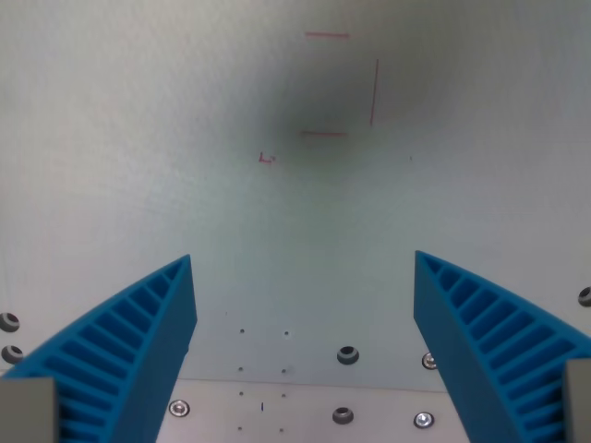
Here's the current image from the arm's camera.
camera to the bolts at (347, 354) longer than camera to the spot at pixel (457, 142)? yes
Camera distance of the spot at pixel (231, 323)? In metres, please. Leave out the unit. 0.457
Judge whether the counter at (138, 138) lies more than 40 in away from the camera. no
